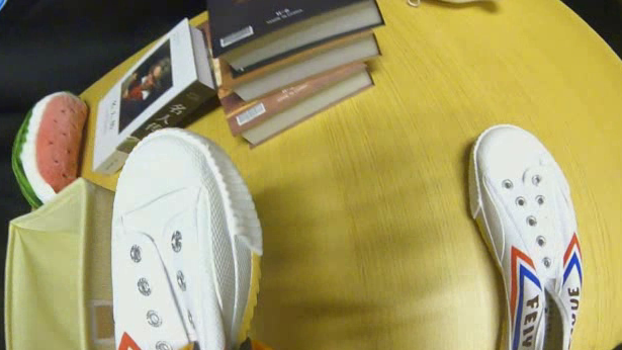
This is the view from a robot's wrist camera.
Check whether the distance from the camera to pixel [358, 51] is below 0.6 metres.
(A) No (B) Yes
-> (B)
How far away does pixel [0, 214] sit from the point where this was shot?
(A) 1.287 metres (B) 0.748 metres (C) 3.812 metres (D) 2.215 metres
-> (B)
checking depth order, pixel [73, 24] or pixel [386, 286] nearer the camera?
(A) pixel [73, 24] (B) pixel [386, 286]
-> (B)
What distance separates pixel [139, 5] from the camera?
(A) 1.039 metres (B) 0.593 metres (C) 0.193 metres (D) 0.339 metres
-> (B)
